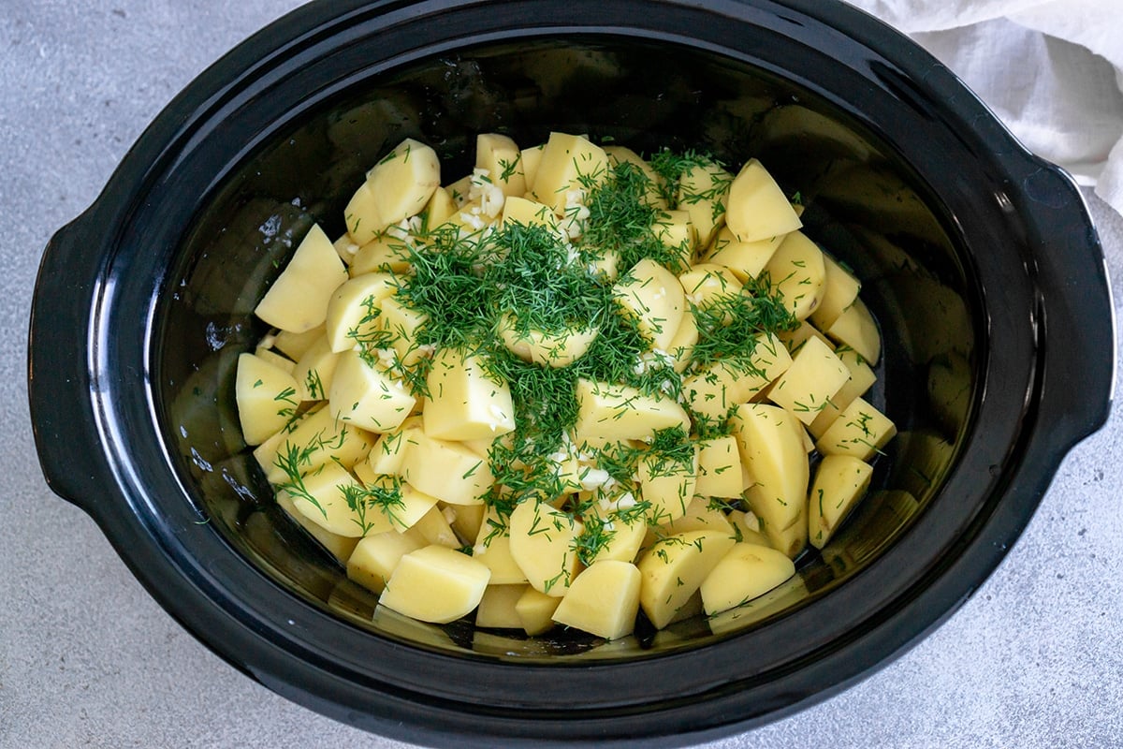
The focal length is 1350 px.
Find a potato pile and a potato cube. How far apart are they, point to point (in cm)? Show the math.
Potato pile: at (563, 389), depth ~ 48.2 cm
Potato cube: at (436, 585), depth ~ 46.7 cm
Offset across the image ~ 8.1 cm
Depth offset = 48.2 - 46.7 = 1.5 cm
Distance = sqrt(offset across the image**2 + depth offset**2) = sqrt(8.1**2 + 1.5**2) = 8.2 cm
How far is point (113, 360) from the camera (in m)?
0.454
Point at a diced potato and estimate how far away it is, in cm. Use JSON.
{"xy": [775, 473], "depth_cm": 48.0}
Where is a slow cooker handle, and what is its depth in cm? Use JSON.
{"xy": [65, 365], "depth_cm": 44.7}
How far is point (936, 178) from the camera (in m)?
0.451
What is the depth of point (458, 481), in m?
0.479
